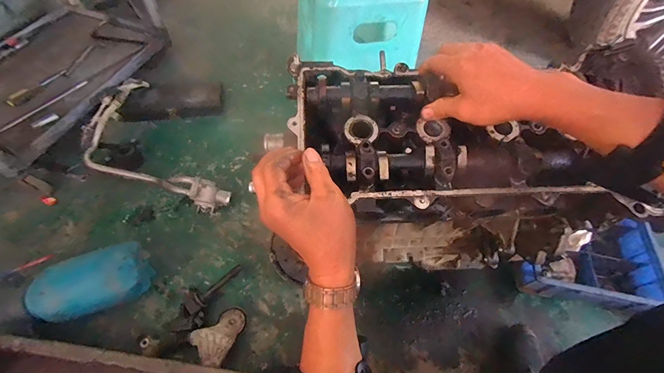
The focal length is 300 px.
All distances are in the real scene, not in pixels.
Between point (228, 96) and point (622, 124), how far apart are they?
43.09 inches

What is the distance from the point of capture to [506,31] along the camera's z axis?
1.59 m

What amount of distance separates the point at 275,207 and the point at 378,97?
201 mm

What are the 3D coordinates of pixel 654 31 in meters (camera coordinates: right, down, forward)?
(1.200, -0.577, 1.136)

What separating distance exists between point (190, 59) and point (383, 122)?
3.392ft

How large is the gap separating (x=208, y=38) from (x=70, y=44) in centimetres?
46.1

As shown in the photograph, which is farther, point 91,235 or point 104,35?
point 104,35

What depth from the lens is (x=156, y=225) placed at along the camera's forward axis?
2.756 feet

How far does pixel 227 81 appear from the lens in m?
1.14

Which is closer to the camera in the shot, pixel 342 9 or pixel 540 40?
pixel 342 9

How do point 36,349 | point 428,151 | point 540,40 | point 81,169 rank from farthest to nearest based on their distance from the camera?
point 540,40
point 81,169
point 36,349
point 428,151

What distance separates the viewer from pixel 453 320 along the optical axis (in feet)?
2.48

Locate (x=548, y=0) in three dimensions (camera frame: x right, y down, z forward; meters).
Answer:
(1.203, -1.032, 1.691)

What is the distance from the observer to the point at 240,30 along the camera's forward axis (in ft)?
4.17

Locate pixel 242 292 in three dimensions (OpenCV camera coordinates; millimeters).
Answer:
(-222, 263, 757)

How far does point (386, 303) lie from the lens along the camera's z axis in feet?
2.51

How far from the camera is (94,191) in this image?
2.927 feet

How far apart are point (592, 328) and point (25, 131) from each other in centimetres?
156.3

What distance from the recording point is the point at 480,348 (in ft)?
2.36

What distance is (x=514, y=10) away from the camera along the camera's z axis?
1.58 metres

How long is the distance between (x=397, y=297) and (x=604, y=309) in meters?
0.53

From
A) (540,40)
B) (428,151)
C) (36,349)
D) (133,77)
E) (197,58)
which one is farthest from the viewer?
(540,40)

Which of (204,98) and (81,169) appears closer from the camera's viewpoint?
(81,169)
